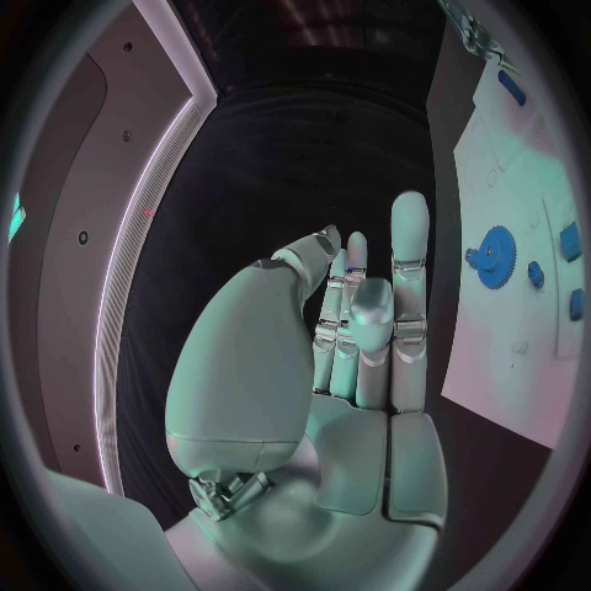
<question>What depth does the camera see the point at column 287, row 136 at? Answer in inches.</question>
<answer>27.1 in</answer>
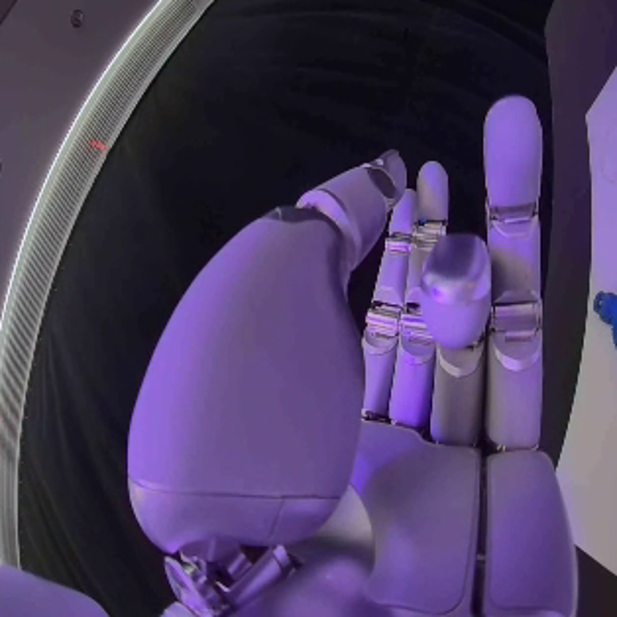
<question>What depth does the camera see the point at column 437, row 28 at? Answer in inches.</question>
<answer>22.9 in</answer>
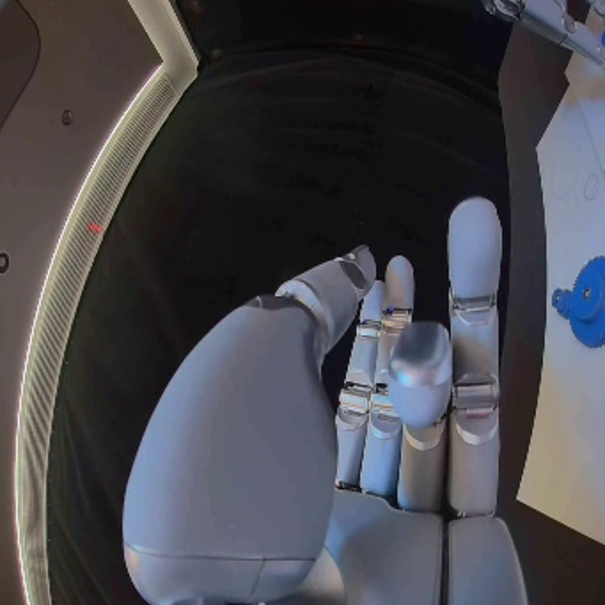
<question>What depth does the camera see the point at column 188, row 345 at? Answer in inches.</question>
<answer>26.6 in</answer>
